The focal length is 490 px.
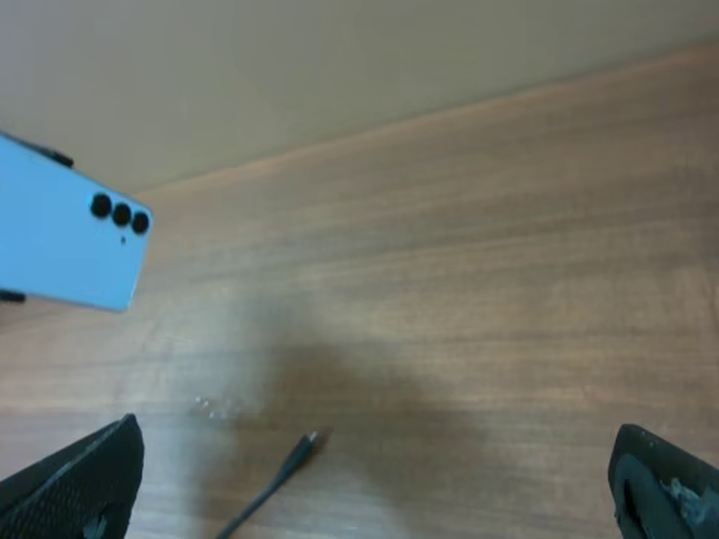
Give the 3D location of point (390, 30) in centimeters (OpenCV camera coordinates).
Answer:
(3.4, -25.6, 51.7)

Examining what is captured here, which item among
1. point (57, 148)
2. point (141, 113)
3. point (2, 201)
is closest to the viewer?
point (2, 201)

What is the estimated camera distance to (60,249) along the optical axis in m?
0.260

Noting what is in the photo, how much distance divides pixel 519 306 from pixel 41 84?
69.3 centimetres

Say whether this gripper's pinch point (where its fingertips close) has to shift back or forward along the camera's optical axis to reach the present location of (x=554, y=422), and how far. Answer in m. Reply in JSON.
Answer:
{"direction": "forward", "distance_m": 0.181}

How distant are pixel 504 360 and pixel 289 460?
158 mm

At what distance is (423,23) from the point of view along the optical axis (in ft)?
1.656

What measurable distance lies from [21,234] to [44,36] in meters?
0.511

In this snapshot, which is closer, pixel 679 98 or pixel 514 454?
pixel 514 454

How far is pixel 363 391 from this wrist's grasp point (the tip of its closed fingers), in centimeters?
25.6

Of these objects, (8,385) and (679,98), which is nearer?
(679,98)

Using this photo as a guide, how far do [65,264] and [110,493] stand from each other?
215mm

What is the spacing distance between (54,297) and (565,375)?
0.292 m

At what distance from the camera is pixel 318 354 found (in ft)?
1.269

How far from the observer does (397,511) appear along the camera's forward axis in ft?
0.916

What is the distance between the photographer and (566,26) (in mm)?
477

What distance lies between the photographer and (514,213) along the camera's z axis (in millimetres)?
406

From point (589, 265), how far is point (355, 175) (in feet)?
0.943

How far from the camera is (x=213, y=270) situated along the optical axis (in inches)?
21.04

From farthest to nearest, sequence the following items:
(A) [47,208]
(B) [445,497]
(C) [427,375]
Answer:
(C) [427,375]
(B) [445,497]
(A) [47,208]

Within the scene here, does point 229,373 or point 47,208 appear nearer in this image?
point 47,208

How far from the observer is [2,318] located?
2.185 ft

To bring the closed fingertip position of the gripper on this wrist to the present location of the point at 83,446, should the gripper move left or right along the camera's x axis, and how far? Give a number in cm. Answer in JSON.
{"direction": "left", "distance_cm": 4.8}

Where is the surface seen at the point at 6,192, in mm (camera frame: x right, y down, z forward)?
(-166, -36, 233)

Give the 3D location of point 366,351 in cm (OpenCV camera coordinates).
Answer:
(0.6, 6.2, 37.0)

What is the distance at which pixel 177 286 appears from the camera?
0.543 metres

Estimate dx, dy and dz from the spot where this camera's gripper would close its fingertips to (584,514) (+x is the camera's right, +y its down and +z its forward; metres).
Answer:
(0.110, 0.089, 0.144)
